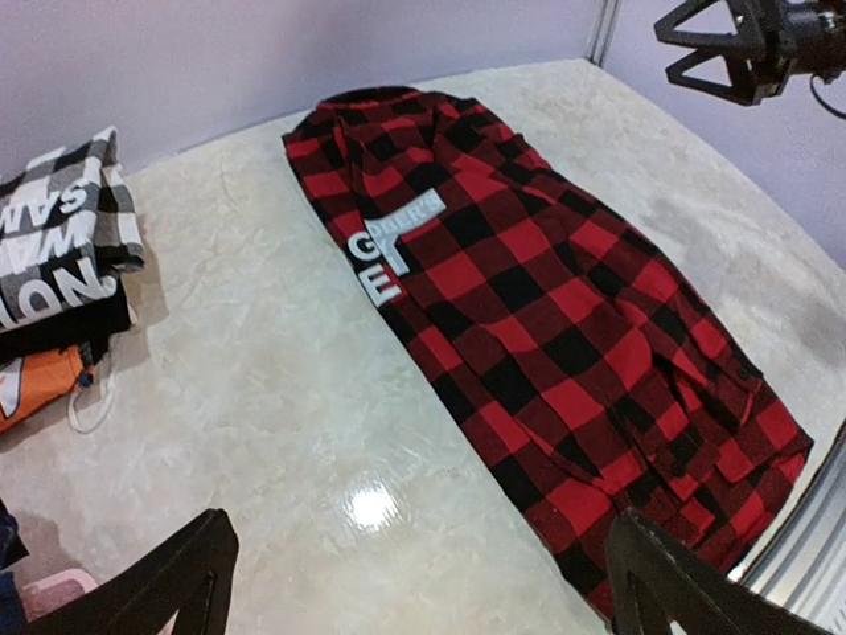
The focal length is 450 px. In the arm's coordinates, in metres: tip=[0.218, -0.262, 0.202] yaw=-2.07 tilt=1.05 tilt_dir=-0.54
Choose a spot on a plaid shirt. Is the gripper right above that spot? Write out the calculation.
Plaid shirt: at (600, 390)
Where the gripper would land: (398, 572)
Error right in the picture ≈ 0.152 m
Error up in the picture ≈ 0.125 m
Picture right, in the arm's axes = (cos(yaw), sin(yaw)) = (cos(-2.07), sin(-2.07)) = (-0.479, -0.878)
Picture up, in the arm's axes = (-sin(yaw), cos(yaw)) = (0.878, -0.479)
Move = error right × picture right + error up × picture up = 0.152 × (-0.479, -0.878) + 0.125 × (0.878, -0.479) = (0.037, -0.193) m
New position = tip + move = (0.218, -0.262) + (0.037, -0.193) = (0.255, -0.455) m
Length of the move = √(0.037² + (-0.193)²) = 0.197 m
Lined up (within 0.02 m)? 0.197 ≥ 0.02, so no
